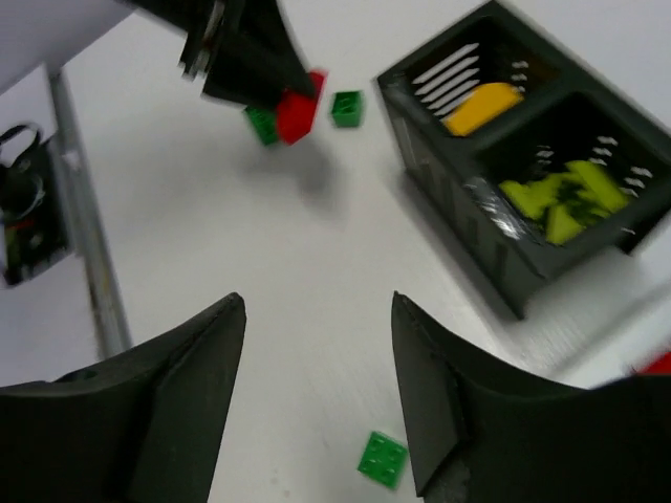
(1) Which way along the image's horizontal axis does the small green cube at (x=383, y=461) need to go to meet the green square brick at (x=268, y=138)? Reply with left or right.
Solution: Left
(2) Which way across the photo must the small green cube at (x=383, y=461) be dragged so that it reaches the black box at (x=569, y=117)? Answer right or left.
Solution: Right
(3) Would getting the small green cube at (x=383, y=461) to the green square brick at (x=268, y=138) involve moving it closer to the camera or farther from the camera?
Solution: Farther
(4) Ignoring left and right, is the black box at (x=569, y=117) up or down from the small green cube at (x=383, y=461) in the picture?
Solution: Up
